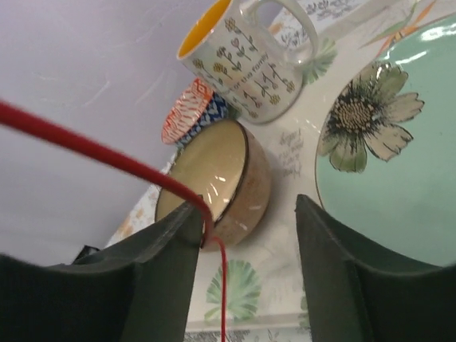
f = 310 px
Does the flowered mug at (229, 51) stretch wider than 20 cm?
no
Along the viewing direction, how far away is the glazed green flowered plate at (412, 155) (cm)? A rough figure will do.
22
